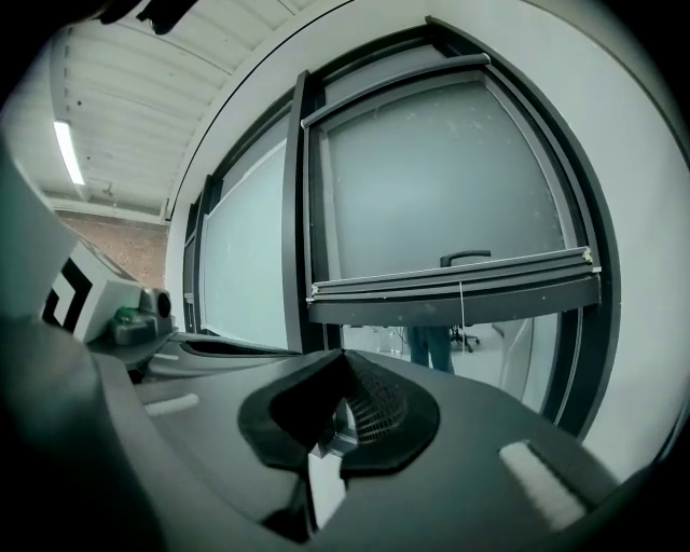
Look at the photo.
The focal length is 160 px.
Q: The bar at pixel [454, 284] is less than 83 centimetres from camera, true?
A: Yes.
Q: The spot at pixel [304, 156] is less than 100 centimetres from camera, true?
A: Yes.
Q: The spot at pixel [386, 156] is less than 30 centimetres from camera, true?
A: No.
